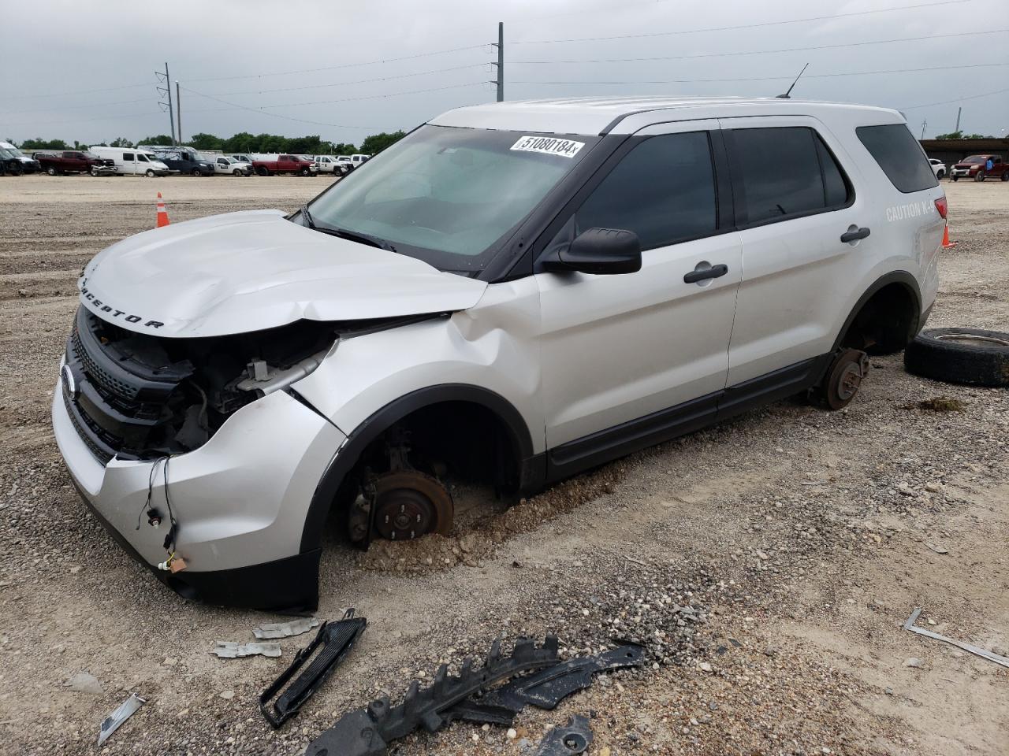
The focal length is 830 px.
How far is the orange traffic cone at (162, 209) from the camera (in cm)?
812.5
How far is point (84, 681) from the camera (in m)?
2.680
